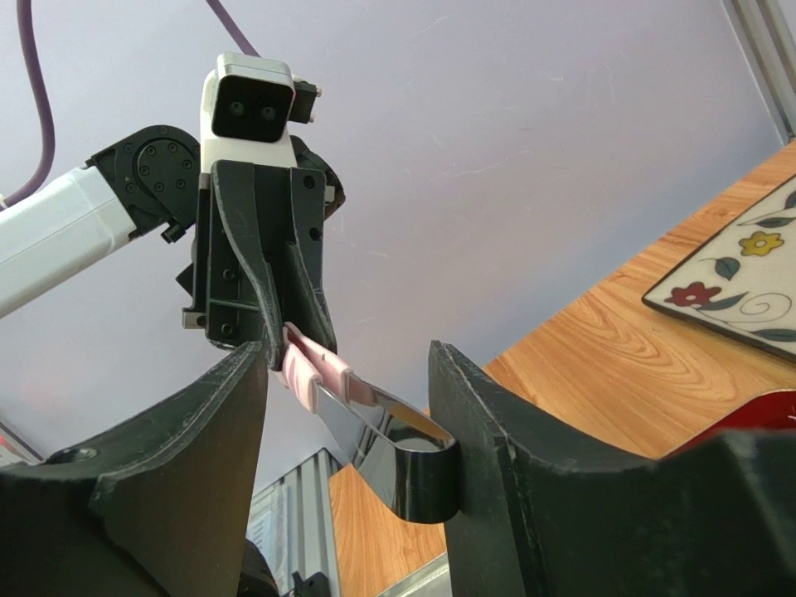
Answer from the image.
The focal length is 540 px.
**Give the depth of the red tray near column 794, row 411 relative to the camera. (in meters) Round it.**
0.36

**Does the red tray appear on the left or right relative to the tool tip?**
right

